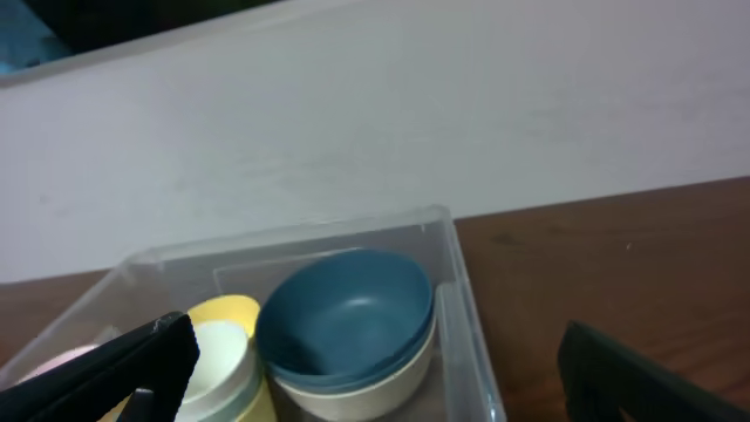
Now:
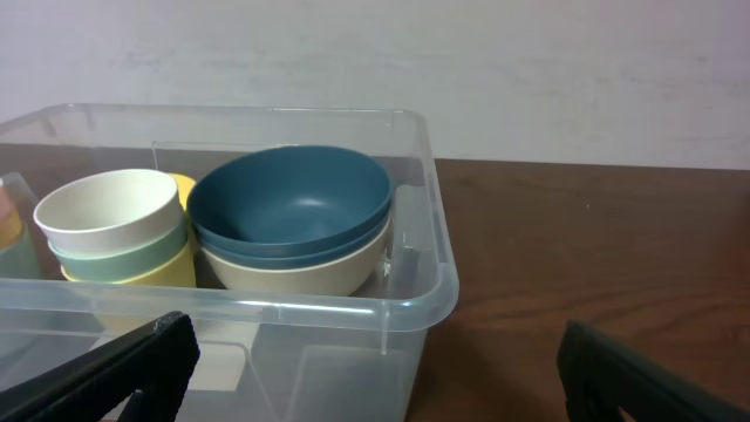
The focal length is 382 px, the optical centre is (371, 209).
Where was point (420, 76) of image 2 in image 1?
[437, 150]
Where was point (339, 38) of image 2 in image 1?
[356, 133]
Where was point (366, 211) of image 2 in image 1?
[412, 306]
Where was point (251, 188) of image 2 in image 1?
[305, 300]
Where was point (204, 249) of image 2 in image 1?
[277, 379]
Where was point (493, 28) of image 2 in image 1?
[496, 95]
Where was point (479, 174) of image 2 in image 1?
[513, 228]
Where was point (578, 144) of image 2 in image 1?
[606, 180]
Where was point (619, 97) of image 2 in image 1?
[636, 129]
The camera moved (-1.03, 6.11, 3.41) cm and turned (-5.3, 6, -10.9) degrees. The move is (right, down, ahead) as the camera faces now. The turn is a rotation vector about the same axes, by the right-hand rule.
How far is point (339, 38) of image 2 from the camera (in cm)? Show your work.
Same point in image 1: (356, 133)
Lens distortion: small
With the camera's turn undone = (356, 133) rotated by (5.3, -6, 10.9) degrees = (334, 90)
Shift in y = 90 - 38 = 52 px
Pixels from centre = 90 - 209 = -119 px
Depth = (focal length × move down - pixels from centre × move ahead) / shift = (382 × 6.11 - (-119) × 3.41) / 52 = (2334.02 - (-405.79)) / 52 = 2739.81 / 52 = 52.7 cm
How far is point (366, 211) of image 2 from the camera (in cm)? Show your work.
Same point in image 1: (412, 306)
Lens distortion: small
With the camera's turn undone = (412, 306) rotated by (5.3, -6, 10.9) degrees = (356, 271)
Shift in y = 271 - 211 = 60 px
Pixels from centre = 271 - 209 = 62 px
Depth = (focal length × move down - pixels from centre × move ahead) / shift = (382 × 6.11 - 62 × 3.41) / 60 = (2334.02 - 211.42) / 60 = 2122.6 / 60 = 35.4 cm
